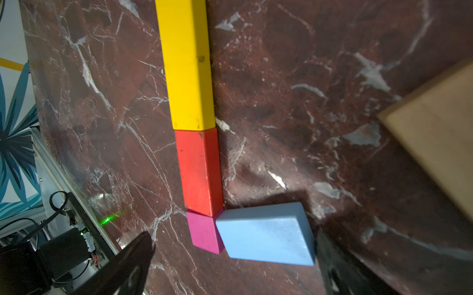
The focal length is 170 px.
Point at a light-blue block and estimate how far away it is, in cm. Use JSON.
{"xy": [266, 232], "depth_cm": 10.1}
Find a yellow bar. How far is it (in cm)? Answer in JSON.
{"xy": [188, 66], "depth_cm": 10.2}
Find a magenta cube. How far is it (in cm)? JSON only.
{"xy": [203, 233], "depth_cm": 13.2}
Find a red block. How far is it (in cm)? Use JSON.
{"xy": [199, 169], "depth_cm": 11.8}
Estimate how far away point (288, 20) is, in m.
0.083
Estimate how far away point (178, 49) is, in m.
0.103
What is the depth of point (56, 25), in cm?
21.6
